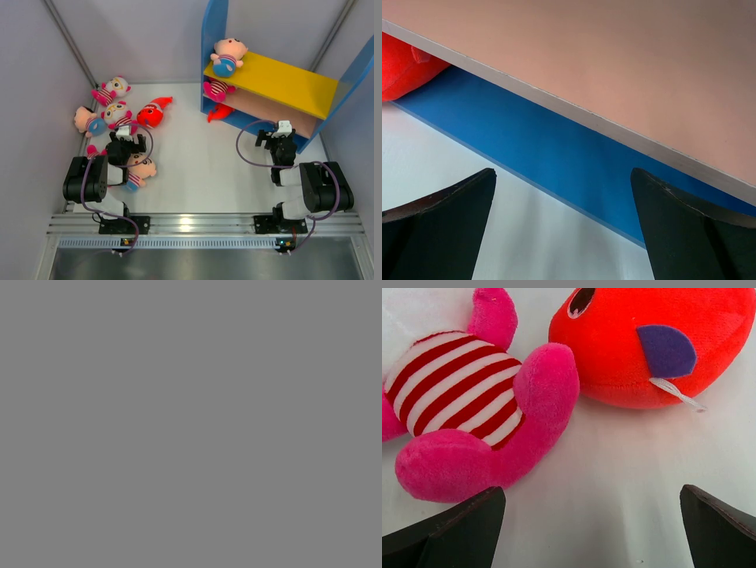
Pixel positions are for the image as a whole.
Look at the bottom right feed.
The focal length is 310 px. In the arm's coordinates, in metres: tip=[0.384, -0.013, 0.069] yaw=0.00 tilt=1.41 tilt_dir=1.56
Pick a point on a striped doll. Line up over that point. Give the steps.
Striped doll: pixel (459, 395)
Where the gripper would land: (590, 526)
Offset right in the picture: about -0.071 m
Offset up in the picture: about 0.051 m
Picture right, in the arm's axes = (cos(yaw), sin(yaw)) = (cos(0.00), sin(0.00)) = (1.000, 0.000)
Picture up, in the arm's axes = (-sin(yaw), cos(yaw)) = (0.000, 1.000)
Move = offset right * picture right + offset up * picture up = -0.071 * (1.000, 0.000) + 0.051 * (0.000, 1.000) = (-0.071, 0.051) m
Goal = tip + move = (0.384, -0.013) + (-0.071, 0.051) = (0.313, 0.038) m
Distance to move = sqrt((-0.071)^2 + 0.051^2) = 0.087 m
Lined up before moving (within 0.02 m)? 0.087 >= 0.02, so no
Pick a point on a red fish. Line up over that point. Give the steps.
Red fish: pixel (656, 328)
Where the gripper would land: (590, 526)
Offset right in the picture: about 0.034 m
Offset up in the picture: about 0.078 m
Picture right, in the arm's axes = (cos(yaw), sin(yaw)) = (cos(0.00), sin(0.00)) = (1.000, 0.000)
Picture up, in the arm's axes = (-sin(yaw), cos(yaw)) = (0.000, 1.000)
Move = offset right * picture right + offset up * picture up = 0.034 * (1.000, 0.000) + 0.078 * (0.000, 1.000) = (0.034, 0.078) m
Goal = tip + move = (0.384, -0.013) + (0.034, 0.078) = (0.418, 0.065) m
Distance to move = sqrt(0.034^2 + 0.078^2) = 0.085 m
Lined up before moving (within 0.02 m)? 0.085 >= 0.02, so no
